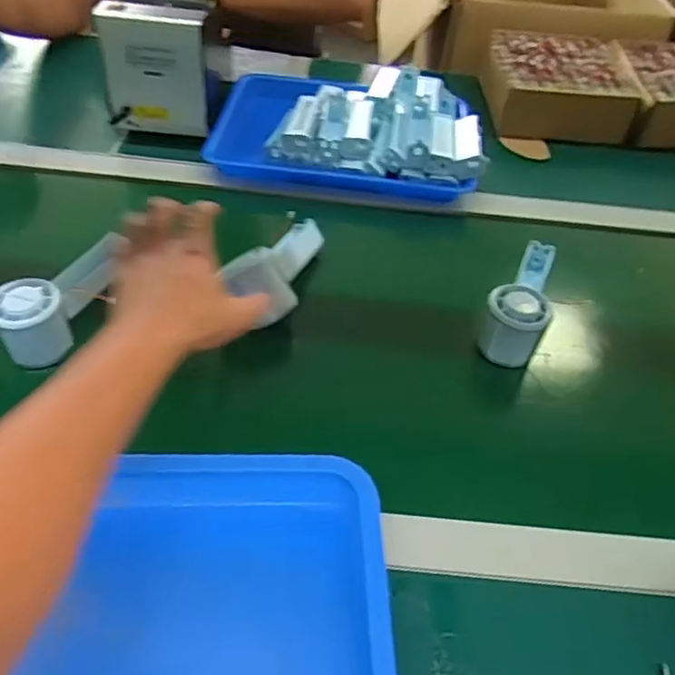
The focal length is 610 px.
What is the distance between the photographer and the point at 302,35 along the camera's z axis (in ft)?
3.752

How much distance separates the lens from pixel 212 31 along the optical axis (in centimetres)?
82.8

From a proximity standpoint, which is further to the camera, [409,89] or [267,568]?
[409,89]

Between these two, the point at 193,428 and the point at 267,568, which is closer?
the point at 267,568

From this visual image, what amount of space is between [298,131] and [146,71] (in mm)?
200

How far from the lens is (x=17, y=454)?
0.302 metres

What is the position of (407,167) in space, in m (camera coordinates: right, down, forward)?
(0.086, -0.209, 0.746)

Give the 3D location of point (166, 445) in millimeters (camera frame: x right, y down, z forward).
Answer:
(-188, 118, 667)

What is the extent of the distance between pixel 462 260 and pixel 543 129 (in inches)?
10.72

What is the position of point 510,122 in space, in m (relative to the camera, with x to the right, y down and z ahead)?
(0.245, -0.304, 0.861)

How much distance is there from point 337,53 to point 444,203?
81.7cm

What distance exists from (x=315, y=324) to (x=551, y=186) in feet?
1.422

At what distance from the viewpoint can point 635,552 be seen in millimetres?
465

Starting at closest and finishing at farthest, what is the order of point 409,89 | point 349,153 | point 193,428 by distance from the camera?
1. point 193,428
2. point 349,153
3. point 409,89

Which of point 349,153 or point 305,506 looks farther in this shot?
point 349,153

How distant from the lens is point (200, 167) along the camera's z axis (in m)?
0.755

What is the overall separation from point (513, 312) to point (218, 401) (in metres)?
0.332

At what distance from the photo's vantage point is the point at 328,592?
43.9 centimetres

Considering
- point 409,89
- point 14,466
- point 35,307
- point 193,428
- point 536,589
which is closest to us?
point 14,466

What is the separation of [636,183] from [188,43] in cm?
63.4

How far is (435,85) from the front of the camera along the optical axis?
85.4cm

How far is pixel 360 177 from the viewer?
0.748 meters

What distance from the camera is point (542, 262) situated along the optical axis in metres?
0.638
